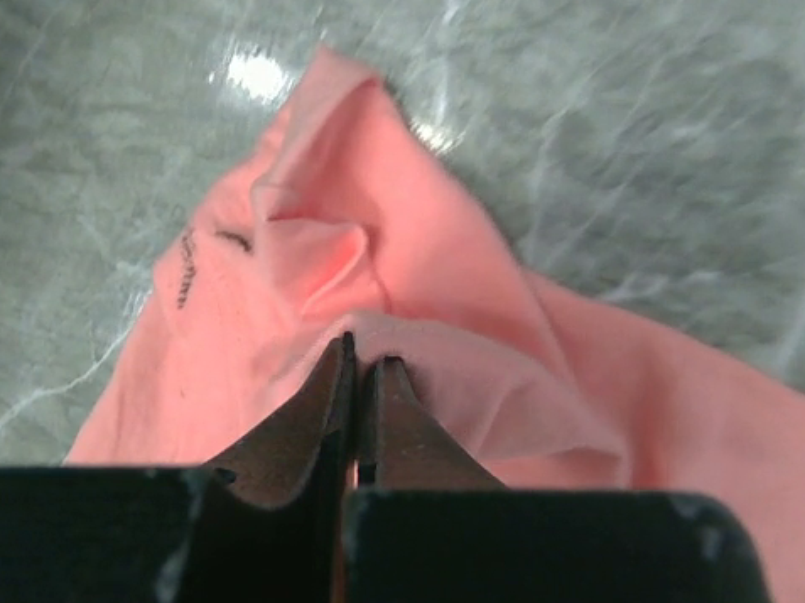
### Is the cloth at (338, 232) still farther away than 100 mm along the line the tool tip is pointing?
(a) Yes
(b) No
(b)

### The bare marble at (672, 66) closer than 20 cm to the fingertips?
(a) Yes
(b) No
(a)

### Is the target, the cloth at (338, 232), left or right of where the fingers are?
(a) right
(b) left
(b)

